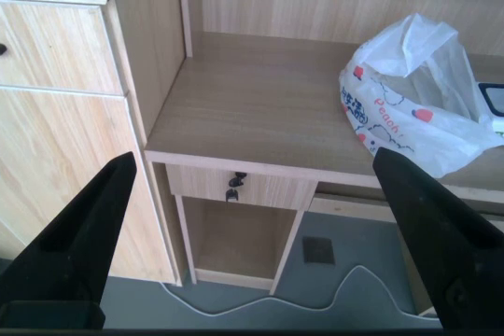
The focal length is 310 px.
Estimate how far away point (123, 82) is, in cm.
43.2
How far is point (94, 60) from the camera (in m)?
0.401
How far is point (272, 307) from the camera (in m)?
1.017
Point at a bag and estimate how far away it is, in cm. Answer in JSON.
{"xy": [416, 108], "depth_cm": 46.8}
